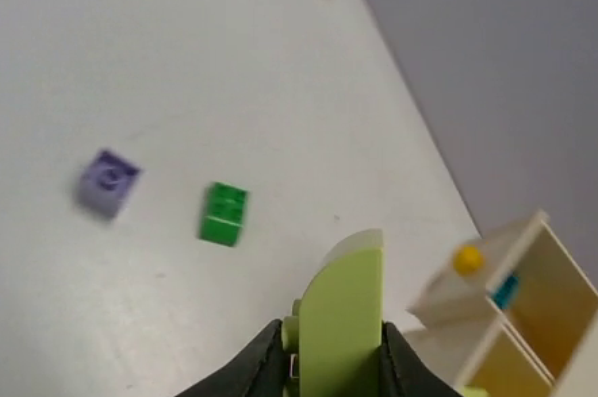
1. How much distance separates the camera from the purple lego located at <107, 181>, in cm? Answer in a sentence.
Seen from the camera, the purple lego located at <107, 181> lies at a depth of 38 cm.
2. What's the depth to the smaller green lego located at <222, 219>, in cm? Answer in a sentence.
The estimated depth of the smaller green lego located at <222, 219> from the camera is 44 cm.
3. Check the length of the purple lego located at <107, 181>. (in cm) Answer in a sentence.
At full length, the purple lego located at <107, 181> measures close to 5 cm.
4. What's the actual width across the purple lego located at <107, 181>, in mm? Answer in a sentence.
The width across the purple lego located at <107, 181> works out to 33 mm.
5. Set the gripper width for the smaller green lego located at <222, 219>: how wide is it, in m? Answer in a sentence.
The true width of the smaller green lego located at <222, 219> is 0.03 m.
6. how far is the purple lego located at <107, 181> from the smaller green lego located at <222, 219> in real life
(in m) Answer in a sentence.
distance from the smaller green lego located at <222, 219> to the purple lego located at <107, 181> is roughly 0.09 m
